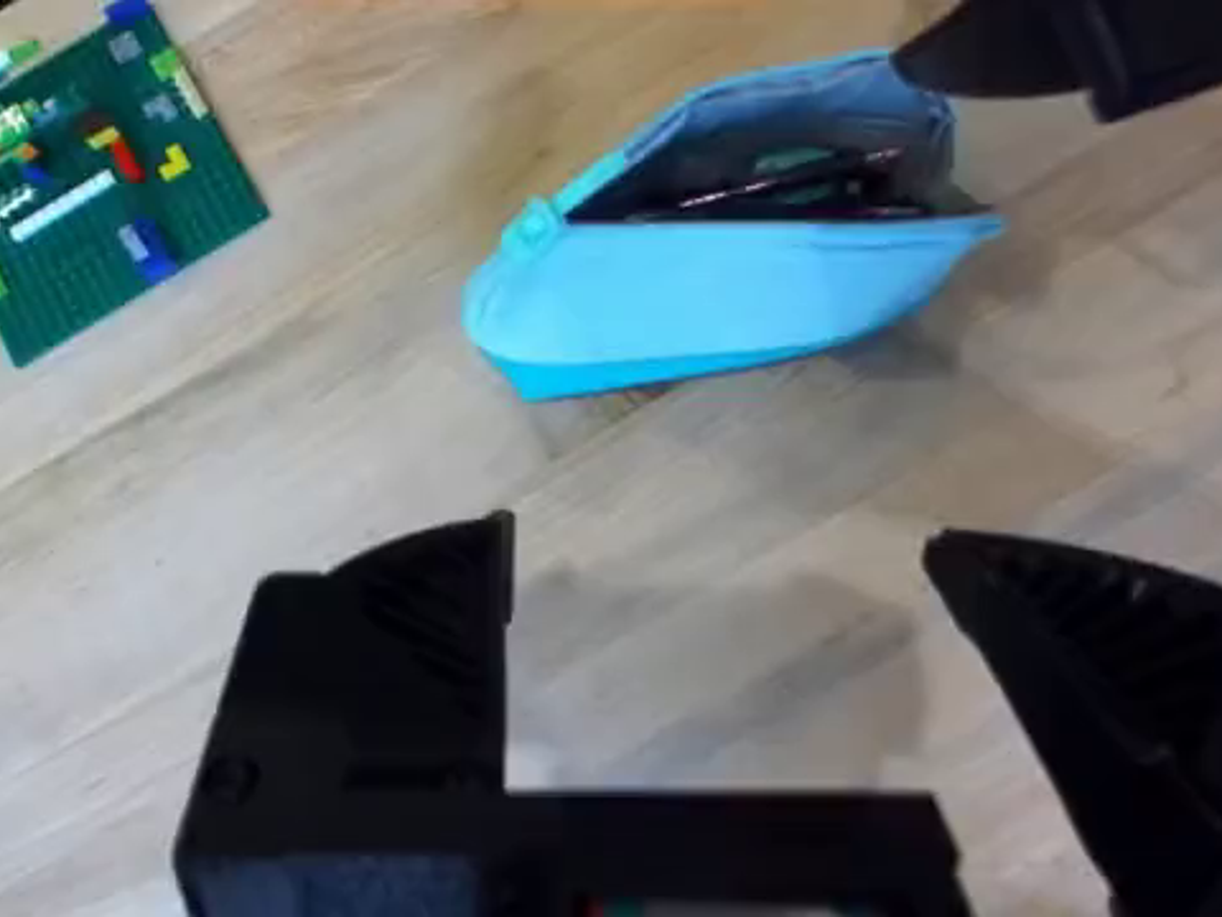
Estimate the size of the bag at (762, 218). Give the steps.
Physical size ≈ 22.7 cm
Endpoints: (465, 318), (950, 156)
Apparent size = √((950 - 465)² + (318 - 156)²) = 511 px
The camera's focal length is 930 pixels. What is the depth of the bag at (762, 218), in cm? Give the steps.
Distance from the camera = focal length · physical size / apparent size = 930 · 22.7 / 511 = 41.3 cm
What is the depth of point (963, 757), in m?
0.412
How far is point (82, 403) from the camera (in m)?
0.496
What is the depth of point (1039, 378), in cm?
43.9
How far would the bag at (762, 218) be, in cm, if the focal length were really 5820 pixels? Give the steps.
Distance from the camera = focal length · physical size / apparent size = 5820 · 22.7 / 511 = 258.5 cm
